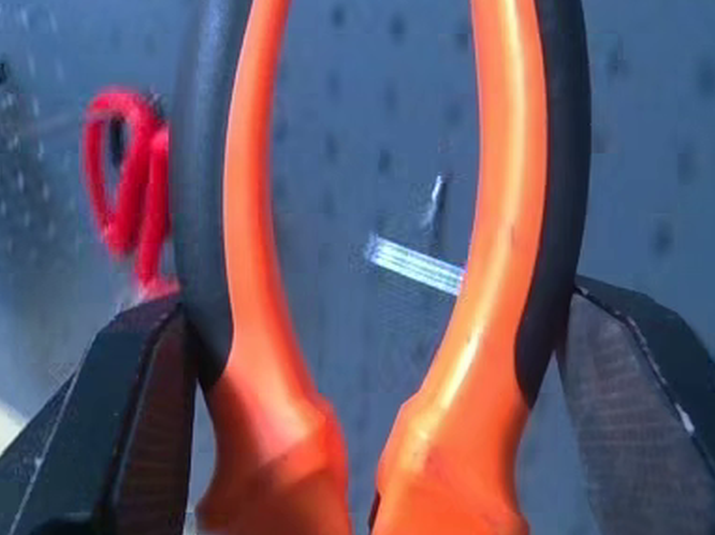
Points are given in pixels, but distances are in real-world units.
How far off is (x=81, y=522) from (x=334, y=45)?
21.0 cm

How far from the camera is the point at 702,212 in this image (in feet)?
0.678

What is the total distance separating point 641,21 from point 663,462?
154 millimetres

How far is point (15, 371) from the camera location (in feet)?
1.615

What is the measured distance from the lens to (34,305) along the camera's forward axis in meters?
0.440

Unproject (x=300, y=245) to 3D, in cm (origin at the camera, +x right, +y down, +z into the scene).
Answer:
(-2.3, -0.9, 29.3)

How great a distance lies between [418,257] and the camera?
264 mm

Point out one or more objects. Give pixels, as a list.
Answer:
- bare wire hook [414,262]

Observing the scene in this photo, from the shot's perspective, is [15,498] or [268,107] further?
[268,107]

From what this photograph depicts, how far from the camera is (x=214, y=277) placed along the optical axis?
0.292 ft

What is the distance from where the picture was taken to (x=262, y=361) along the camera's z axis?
0.290 ft

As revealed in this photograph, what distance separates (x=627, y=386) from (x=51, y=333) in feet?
1.388

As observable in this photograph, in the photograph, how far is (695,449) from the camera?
0.069m

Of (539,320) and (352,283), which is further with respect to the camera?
(352,283)

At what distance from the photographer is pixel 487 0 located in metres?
0.096

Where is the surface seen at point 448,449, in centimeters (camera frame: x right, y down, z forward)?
(1.0, 2.1, 8.6)

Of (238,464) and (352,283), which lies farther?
(352,283)

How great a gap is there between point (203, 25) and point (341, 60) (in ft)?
0.532
